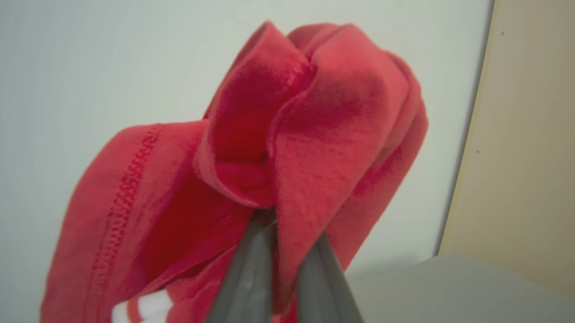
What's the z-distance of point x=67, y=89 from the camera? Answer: 29.8 cm.
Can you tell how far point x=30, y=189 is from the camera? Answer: 29.5 cm.
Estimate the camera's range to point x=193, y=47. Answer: 35.9 cm.
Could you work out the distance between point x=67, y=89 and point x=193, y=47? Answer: 16.8 cm.
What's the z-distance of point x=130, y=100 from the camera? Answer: 33.4 cm.
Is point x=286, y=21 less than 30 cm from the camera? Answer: No.
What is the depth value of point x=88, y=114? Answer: 31.3 cm.
